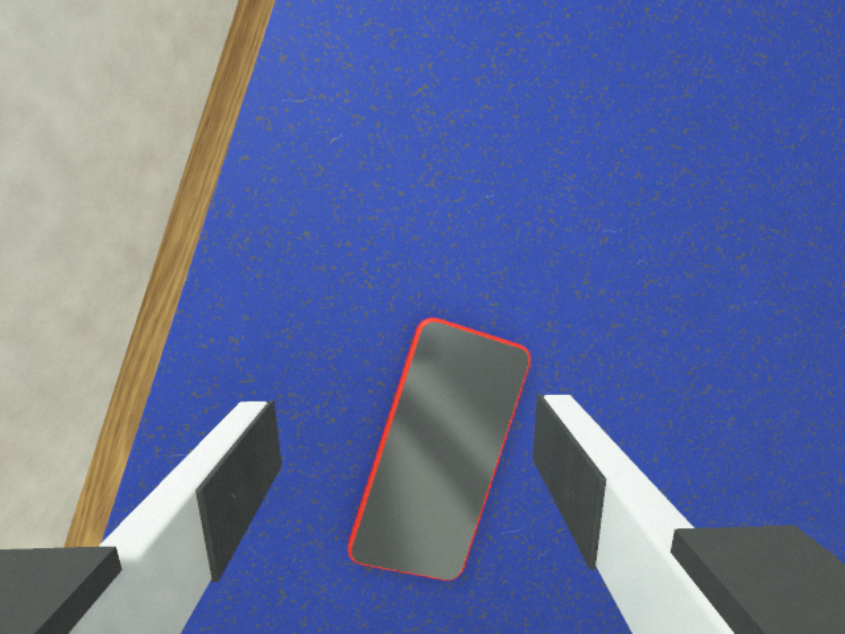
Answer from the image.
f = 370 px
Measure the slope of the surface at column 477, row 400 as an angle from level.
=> Approx. 0 deg.
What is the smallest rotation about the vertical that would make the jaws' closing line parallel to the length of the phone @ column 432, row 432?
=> Approx. 71 deg.
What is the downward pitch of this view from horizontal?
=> Approx. 80 deg.
